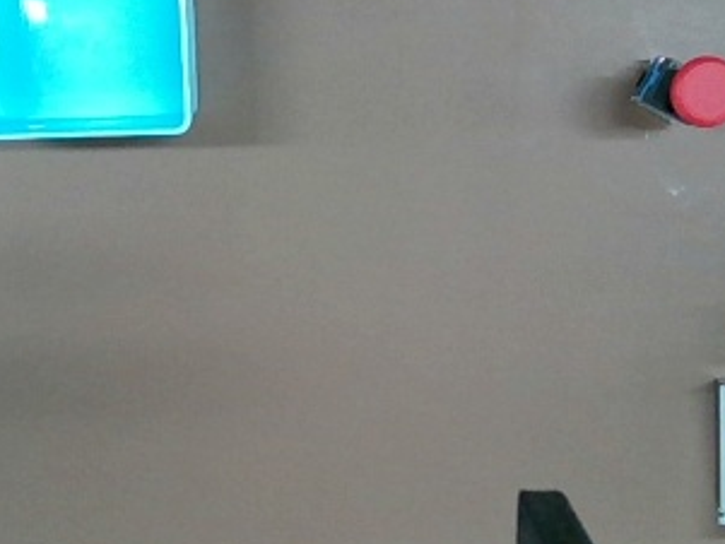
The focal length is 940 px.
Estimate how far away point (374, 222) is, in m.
0.591
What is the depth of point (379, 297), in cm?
59.5
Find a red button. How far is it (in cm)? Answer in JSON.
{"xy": [709, 83], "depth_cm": 50.1}
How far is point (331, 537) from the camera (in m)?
0.610
